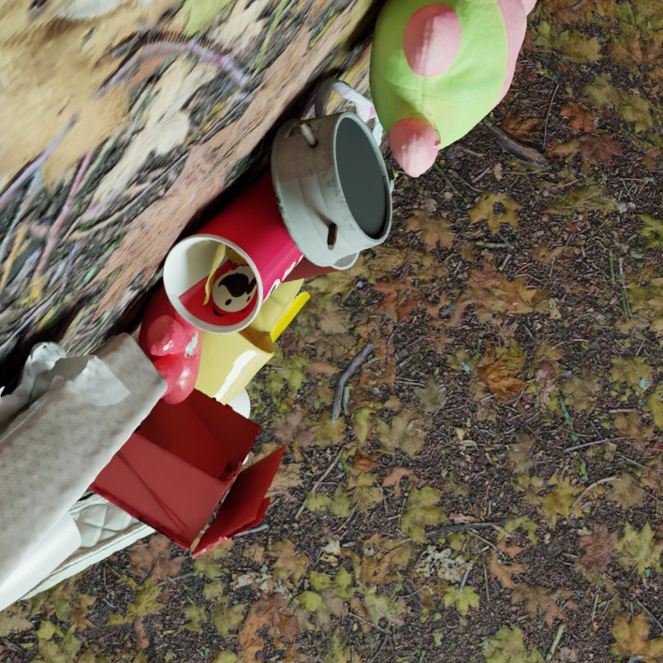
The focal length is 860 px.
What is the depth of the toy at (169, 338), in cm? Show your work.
Endpoints: (152, 295), (192, 392)
Real span ≈ 7.6 cm
Span in pixels = √((192 - 152)² + (392 - 295)²) = 105 px
Depth = focal length · real span / span in pixels = 860 · 7.6 / 105 = 62.2 cm
